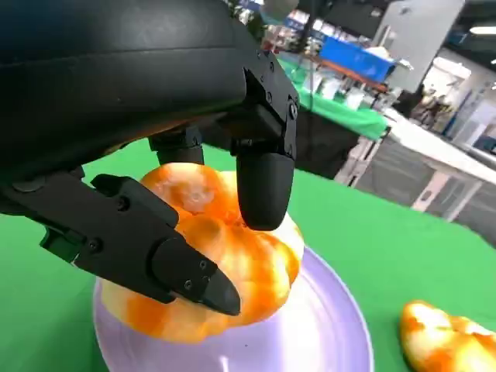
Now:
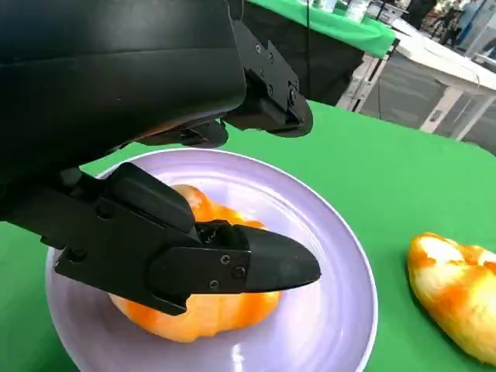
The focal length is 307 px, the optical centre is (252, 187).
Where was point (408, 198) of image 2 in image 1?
[400, 268]
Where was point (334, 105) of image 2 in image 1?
[332, 178]
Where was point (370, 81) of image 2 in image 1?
[364, 160]
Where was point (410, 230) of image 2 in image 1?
[403, 298]
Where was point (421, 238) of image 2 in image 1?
[413, 304]
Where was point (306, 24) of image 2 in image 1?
[309, 108]
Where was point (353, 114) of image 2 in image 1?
[349, 188]
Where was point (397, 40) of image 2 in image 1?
[389, 127]
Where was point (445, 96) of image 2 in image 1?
[434, 178]
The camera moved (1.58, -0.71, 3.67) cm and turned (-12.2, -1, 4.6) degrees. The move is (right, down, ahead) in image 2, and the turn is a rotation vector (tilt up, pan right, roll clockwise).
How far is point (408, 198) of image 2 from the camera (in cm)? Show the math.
Match in image 1: (400, 268)
Lens distortion: small
With the camera's turn undone = (400, 268) rotated by (12.2, 1, -4.6) degrees = (406, 189)
Disparity in y = 189 - 198 = -9 px, too small to triangulate
Depth ~ 34.1 cm
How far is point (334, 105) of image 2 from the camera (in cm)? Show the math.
Match in image 1: (332, 178)
Lens distortion: small
With the camera's turn undone = (332, 178) rotated by (12.2, 1, -4.6) degrees = (337, 104)
Disparity in x = 337 - 334 = 3 px, too small to triangulate
Depth ~ 96.8 cm
